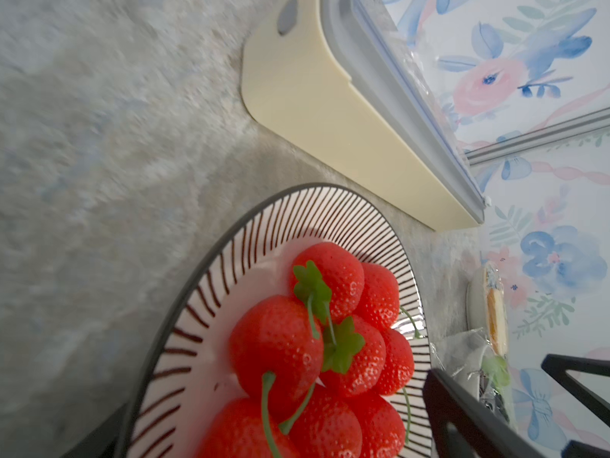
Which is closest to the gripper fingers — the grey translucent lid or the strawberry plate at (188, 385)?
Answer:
The strawberry plate
